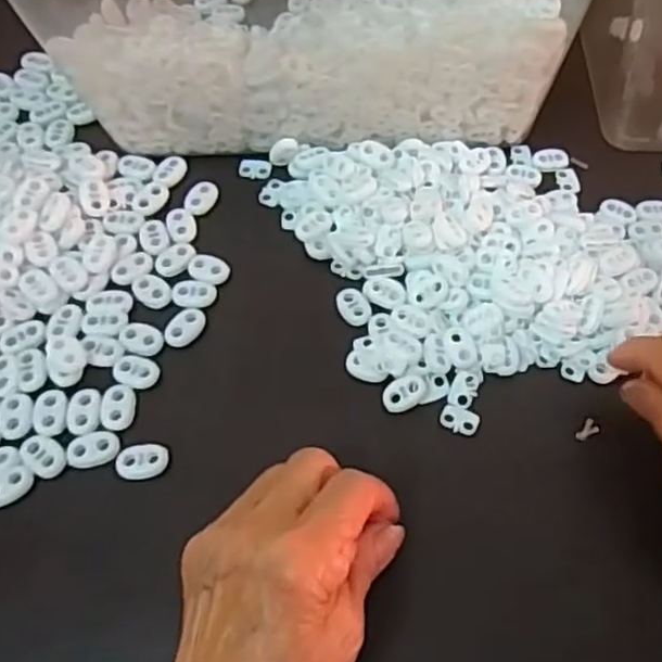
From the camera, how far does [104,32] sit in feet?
1.321

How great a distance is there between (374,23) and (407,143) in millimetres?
78

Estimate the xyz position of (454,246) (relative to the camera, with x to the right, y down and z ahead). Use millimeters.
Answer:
(68, -46, 385)

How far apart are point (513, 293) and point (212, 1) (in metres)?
0.318

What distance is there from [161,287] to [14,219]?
3.35 inches

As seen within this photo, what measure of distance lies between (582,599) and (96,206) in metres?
0.330

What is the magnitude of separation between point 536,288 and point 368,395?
10.3cm

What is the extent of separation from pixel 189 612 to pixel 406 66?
27.2cm

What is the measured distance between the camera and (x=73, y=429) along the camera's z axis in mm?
367

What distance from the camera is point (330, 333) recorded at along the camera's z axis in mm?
381

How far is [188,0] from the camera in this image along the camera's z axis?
512mm

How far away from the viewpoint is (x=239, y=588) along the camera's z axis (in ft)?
0.863

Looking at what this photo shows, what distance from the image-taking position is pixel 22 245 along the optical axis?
407mm

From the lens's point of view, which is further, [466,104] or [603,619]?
[466,104]

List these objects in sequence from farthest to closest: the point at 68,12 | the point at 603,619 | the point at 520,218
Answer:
the point at 68,12 → the point at 520,218 → the point at 603,619

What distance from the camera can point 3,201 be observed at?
0.419m

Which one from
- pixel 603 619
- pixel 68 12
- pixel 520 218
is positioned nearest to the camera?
pixel 603 619

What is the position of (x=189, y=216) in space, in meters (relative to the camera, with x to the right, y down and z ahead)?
(-0.078, -0.067, 0.424)

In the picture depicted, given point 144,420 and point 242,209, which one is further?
point 242,209

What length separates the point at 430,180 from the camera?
0.411 metres

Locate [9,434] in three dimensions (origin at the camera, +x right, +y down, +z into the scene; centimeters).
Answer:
(-14.6, 4.6, 36.9)

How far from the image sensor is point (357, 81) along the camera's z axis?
15.29 inches

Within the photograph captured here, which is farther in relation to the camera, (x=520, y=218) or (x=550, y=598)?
(x=520, y=218)
